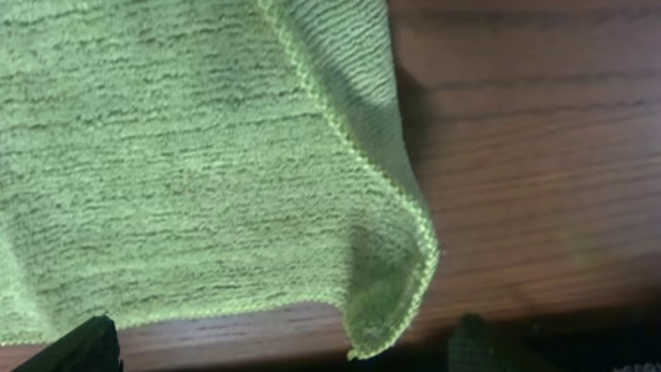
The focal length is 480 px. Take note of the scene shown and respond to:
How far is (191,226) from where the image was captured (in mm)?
156

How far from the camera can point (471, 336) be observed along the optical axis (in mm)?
90

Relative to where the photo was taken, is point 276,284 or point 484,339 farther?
point 276,284

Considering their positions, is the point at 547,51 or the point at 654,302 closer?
the point at 547,51

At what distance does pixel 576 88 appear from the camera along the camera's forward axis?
14.6cm

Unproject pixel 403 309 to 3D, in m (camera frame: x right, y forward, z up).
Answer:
(0.020, 0.139, -0.035)

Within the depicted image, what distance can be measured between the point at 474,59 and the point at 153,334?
0.153 m

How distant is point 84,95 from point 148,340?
0.106m

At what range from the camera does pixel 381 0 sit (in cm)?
12.3

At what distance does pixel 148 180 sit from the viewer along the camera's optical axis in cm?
14.4

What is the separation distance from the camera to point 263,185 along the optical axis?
15.1cm

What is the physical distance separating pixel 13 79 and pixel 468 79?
0.416 feet

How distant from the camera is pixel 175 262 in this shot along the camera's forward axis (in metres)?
0.162

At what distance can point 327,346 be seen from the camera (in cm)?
20.2

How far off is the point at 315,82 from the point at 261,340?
0.377 ft

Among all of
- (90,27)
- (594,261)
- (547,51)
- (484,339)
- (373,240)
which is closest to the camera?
(484,339)

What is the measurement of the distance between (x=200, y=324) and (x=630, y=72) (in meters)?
0.167

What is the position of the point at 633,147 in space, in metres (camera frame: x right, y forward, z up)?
(0.096, 0.162, 0.013)

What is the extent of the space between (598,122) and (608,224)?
0.046 metres

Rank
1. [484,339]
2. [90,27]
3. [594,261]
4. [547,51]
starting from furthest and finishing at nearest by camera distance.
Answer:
1. [594,261]
2. [547,51]
3. [90,27]
4. [484,339]

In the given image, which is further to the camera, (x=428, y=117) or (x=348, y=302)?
(x=348, y=302)

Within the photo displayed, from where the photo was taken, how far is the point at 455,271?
184 millimetres

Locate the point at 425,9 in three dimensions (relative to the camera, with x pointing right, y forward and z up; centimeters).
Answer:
(2.4, 12.7, 4.6)
